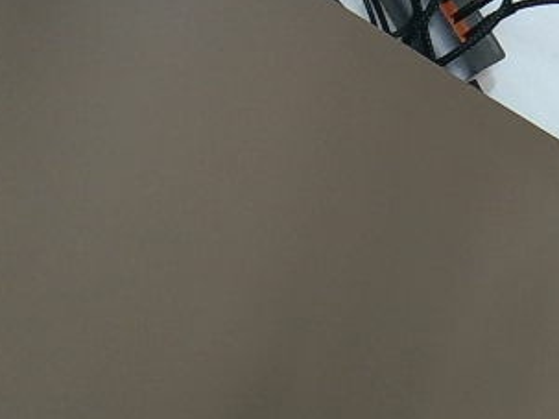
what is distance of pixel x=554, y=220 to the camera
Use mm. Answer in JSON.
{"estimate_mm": 499}
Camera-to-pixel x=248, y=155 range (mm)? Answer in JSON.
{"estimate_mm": 425}
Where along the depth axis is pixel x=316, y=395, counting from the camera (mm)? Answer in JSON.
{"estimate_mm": 395}
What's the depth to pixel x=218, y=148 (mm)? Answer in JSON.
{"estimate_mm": 420}
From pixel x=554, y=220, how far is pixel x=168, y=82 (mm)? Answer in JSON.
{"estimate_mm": 238}
